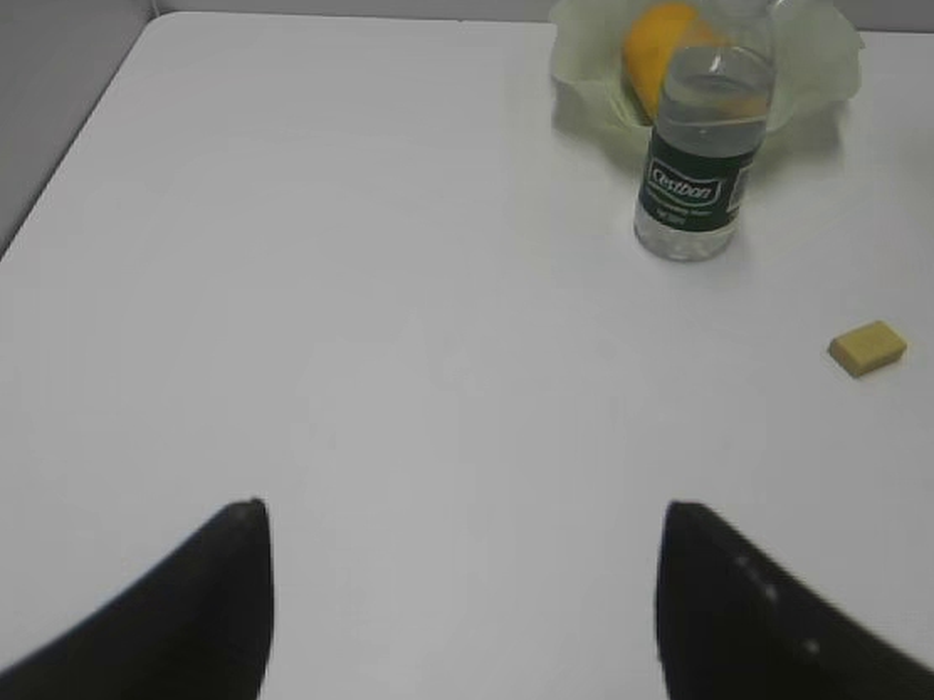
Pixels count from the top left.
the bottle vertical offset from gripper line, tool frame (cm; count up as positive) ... 4.8
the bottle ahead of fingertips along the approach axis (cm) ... 33.5
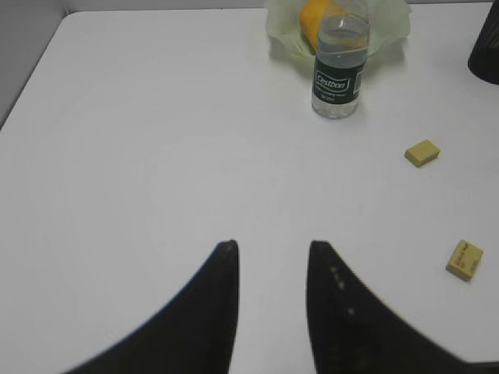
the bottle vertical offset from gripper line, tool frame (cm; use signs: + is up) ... 5.0
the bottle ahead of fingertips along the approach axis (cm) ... 34.8
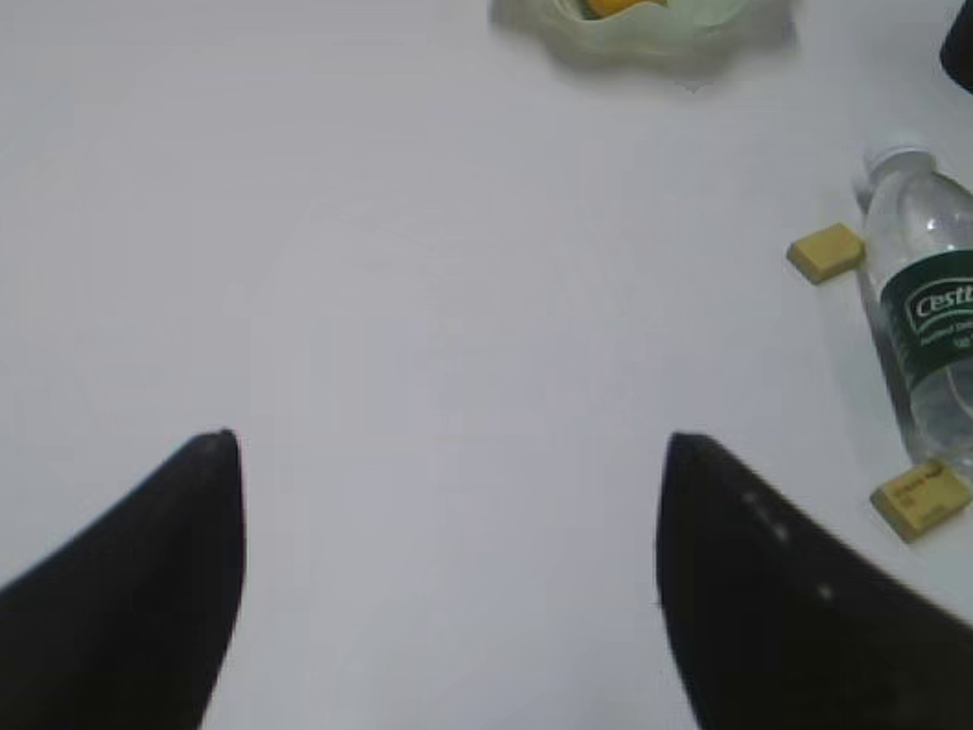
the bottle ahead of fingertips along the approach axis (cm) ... 25.9
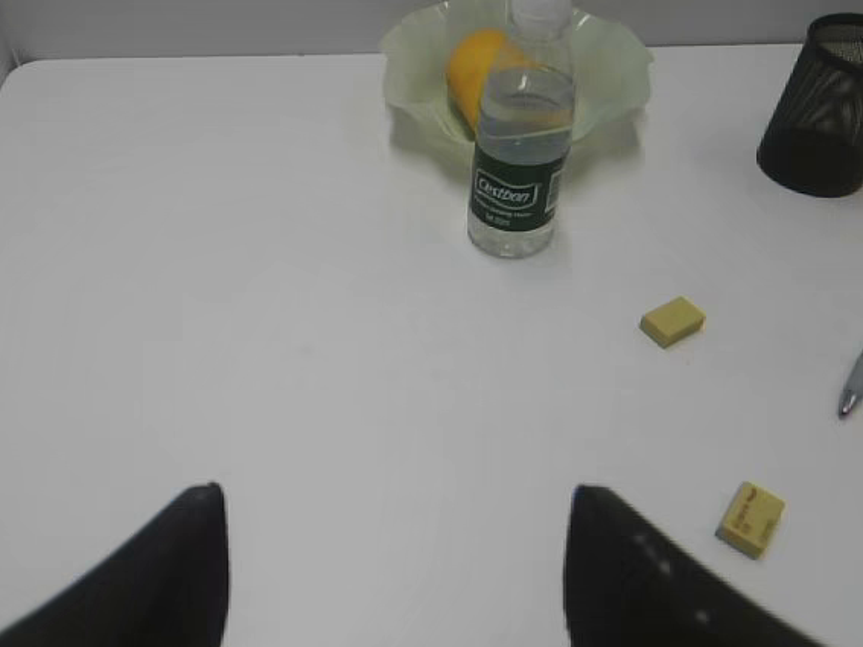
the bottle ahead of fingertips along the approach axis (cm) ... 35.0
